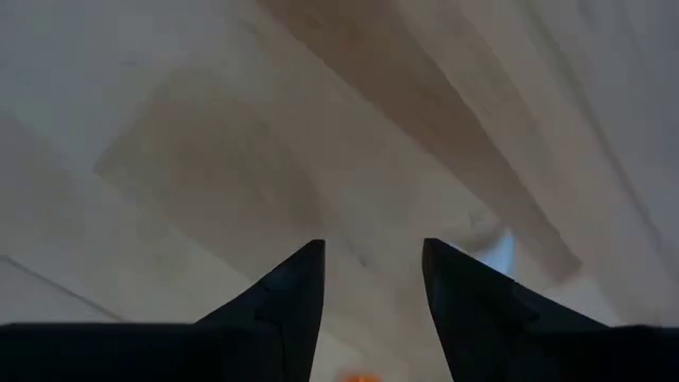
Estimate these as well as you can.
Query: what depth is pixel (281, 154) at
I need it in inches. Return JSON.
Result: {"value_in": 4.0}
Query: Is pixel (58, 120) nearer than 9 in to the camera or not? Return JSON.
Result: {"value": true}
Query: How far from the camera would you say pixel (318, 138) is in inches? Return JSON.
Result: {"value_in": 4.0}
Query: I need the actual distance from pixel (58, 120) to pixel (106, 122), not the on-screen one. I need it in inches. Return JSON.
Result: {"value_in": 0.5}
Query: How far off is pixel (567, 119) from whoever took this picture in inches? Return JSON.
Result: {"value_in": 4.1}
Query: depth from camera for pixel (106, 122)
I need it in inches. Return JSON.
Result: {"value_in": 3.7}
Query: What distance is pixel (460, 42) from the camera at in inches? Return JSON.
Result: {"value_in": 3.6}
